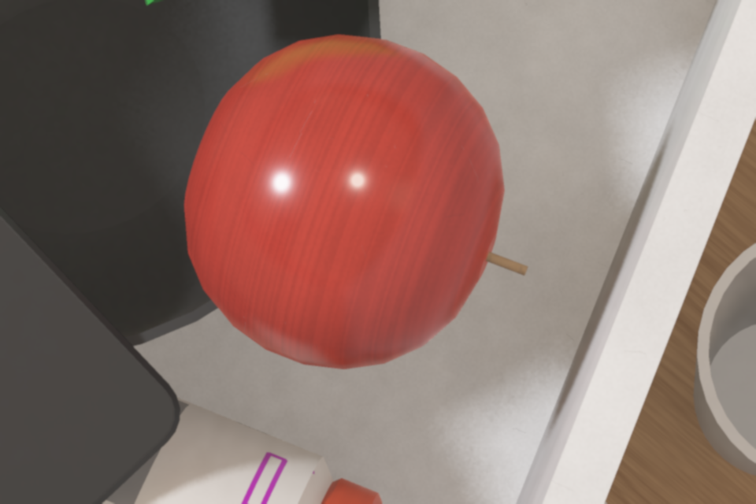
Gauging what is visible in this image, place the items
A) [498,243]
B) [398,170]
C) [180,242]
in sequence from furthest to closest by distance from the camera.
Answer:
[498,243] → [180,242] → [398,170]

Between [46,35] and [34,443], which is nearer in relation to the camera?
[34,443]

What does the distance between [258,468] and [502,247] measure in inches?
4.89

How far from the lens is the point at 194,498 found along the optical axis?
2.350 feet

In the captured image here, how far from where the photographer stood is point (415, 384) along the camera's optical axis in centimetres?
80.5

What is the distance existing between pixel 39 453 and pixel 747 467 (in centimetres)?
19.9

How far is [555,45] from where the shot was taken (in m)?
0.82

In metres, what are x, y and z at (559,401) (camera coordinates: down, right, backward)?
(0.042, 0.052, -0.773)

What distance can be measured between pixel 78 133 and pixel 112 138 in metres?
0.01

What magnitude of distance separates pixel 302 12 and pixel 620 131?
0.11 meters

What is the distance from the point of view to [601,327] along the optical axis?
0.67 metres

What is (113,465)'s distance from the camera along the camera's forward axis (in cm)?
70.2

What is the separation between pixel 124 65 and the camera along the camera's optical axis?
0.79 meters

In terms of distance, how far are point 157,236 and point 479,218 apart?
14.0 cm

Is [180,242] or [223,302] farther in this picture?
[180,242]

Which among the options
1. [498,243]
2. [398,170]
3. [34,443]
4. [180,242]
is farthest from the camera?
[498,243]

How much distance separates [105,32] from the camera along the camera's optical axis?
2.595ft

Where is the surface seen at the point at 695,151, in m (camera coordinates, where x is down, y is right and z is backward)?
(-0.022, 0.070, -0.596)

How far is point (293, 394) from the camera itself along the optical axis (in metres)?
0.80

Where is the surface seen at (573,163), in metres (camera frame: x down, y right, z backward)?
(-0.027, 0.059, -0.816)

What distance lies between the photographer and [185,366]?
31.71 inches

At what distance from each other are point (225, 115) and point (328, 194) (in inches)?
1.50

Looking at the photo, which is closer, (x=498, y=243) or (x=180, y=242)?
(x=180, y=242)
